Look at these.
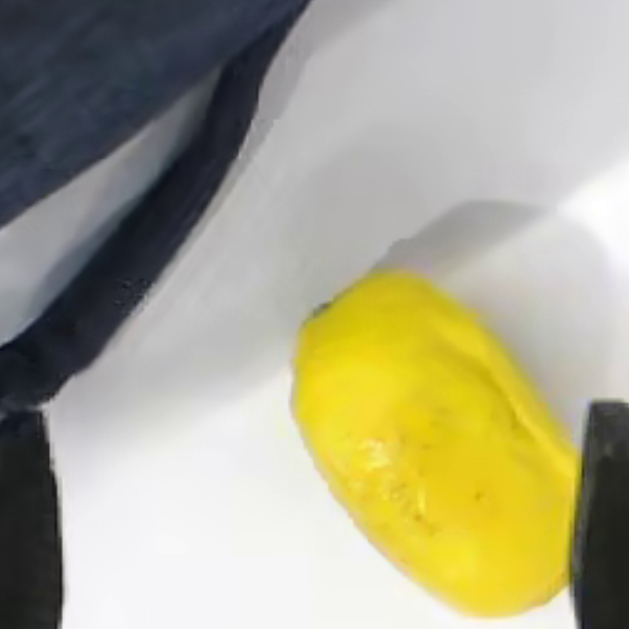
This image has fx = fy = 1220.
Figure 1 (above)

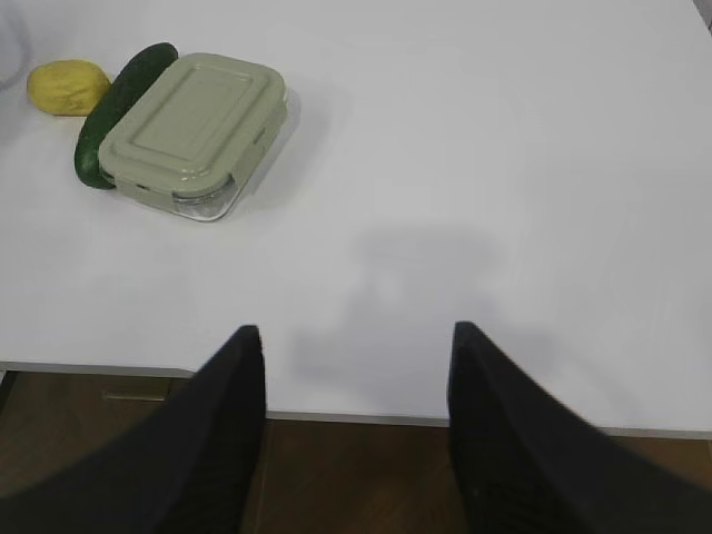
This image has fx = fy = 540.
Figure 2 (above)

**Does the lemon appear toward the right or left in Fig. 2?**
left

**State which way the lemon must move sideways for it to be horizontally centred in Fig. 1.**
left

